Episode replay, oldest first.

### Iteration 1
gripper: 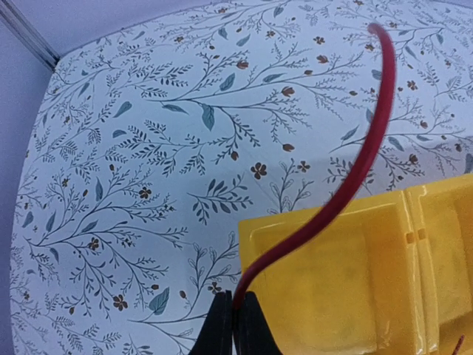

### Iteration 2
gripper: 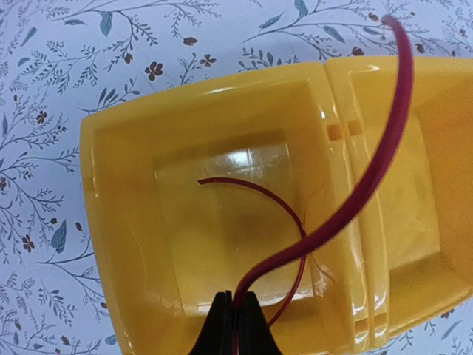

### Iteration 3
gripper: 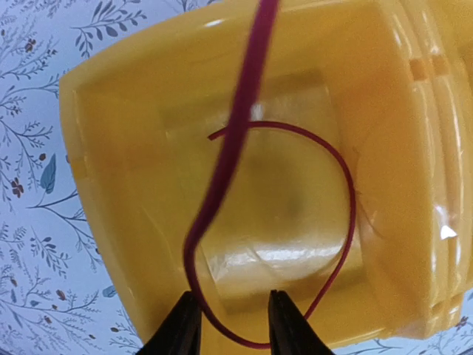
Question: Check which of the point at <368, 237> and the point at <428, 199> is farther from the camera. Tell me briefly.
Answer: The point at <368, 237> is deeper.

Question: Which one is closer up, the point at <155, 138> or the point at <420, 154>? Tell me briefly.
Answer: The nearer one is the point at <420, 154>.

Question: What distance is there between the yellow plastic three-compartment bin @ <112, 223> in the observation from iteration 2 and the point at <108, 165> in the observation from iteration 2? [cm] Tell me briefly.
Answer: It comes to 2.8cm.

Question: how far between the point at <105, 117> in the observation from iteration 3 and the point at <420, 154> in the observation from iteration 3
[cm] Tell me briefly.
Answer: Straight line: 10.5cm.

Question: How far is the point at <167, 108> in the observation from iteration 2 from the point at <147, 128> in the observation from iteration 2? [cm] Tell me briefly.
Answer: I get 2.5cm.

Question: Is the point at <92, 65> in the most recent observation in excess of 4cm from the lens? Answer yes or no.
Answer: yes

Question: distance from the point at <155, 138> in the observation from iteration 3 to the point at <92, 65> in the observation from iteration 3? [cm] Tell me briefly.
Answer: Roughly 6.0cm.

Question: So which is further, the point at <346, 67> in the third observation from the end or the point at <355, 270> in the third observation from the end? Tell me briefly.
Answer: The point at <346, 67> in the third observation from the end is further.

